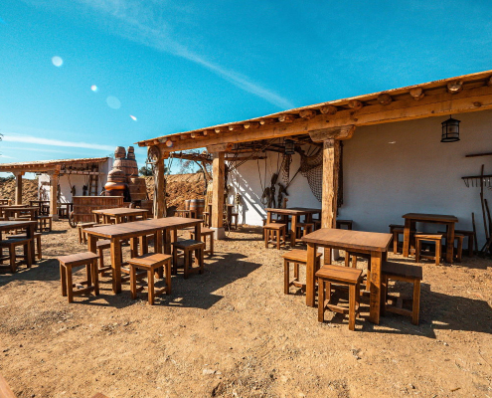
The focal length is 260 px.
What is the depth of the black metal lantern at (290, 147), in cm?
616.8
